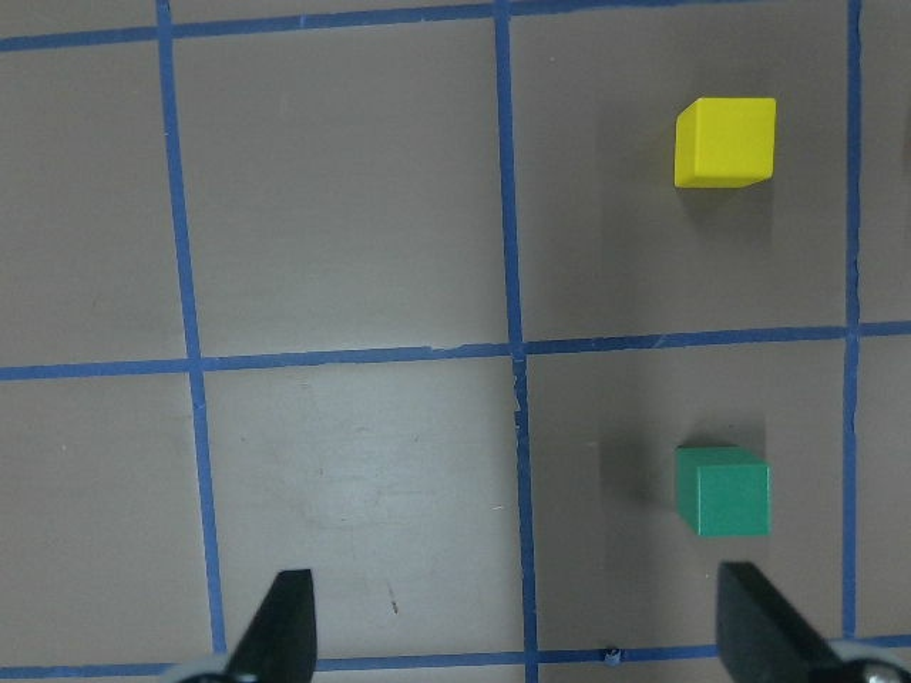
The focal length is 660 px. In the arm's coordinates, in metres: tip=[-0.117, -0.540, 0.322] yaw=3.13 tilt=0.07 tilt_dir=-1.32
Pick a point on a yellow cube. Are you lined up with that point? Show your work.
Yellow cube: at (726, 134)
Spot straight below the gripper: (488, 400)
Gap right in the picture ≈ 0.154 m
Gap up in the picture ≈ 0.174 m
Picture right, in the arm's axes = (cos(yaw), sin(yaw)) = (cos(3.13), sin(3.13)) = (-1.000, 0.012)
Picture up, in the arm's axes = (-sin(yaw), cos(yaw)) = (-0.012, -1.000)
Move = gap right · picture right + gap up · picture up = 0.154 · (-1.000, 0.012) + 0.174 · (-0.012, -1.000) = (-0.156, -0.172) m
New position = tip + move = (-0.117, -0.540) + (-0.156, -0.172) = (-0.273, -0.712) m
Length of the move = √((-0.156)² + (-0.172)²) = 0.232 m
Lined up (within 0.02 m)? 0.232 ≥ 0.02, so no
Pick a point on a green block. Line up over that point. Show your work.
Green block: at (722, 483)
Spot straight below the gripper: (488, 400)
Gap right in the picture ≈ 0.153 m
Gap up in the picture ≈ -0.052 m
Picture right, in the arm's axes = (cos(yaw), sin(yaw)) = (cos(3.13), sin(3.13)) = (-1.000, 0.012)
Picture up, in the arm's axes = (-sin(yaw), cos(yaw)) = (-0.012, -1.000)
Move = gap right · picture right + gap up · picture up = 0.153 · (-1.000, 0.012) + (-0.052) · (-0.012, -1.000) = (-0.152, 0.054) m
New position = tip + move = (-0.117, -0.540) + (-0.152, 0.054) = (-0.269, -0.486) m
Length of the move = √((-0.152)² + 0.054²) = 0.161 m
Lined up to begin with (within 0.02 m)? 0.161 ≥ 0.02, so no
